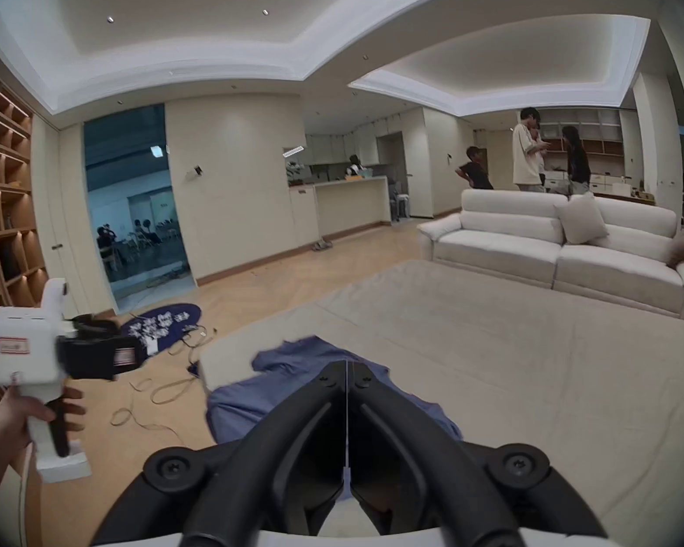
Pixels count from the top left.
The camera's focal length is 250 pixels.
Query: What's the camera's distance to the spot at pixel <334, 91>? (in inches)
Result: About 118.4 in
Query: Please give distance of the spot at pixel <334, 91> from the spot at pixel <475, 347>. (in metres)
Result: About 3.771 m
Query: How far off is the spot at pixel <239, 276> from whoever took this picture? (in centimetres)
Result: About 296.6 cm
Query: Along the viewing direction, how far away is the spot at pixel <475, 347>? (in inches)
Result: About 23.5 in
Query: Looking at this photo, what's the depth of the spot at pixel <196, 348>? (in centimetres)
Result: About 154.1 cm
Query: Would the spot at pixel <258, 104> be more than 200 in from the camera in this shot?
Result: No
